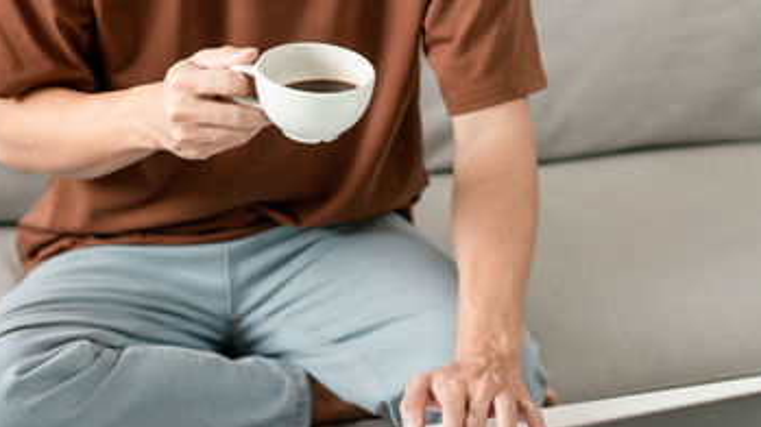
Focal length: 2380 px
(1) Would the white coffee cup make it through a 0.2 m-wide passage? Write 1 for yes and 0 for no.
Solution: 1
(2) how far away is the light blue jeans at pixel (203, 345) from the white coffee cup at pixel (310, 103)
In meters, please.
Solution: Estimated: 0.58 m.
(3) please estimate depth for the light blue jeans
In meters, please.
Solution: Depth: 2.55 m.
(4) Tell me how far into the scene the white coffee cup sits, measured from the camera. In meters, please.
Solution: Its depth is about 2.02 m.
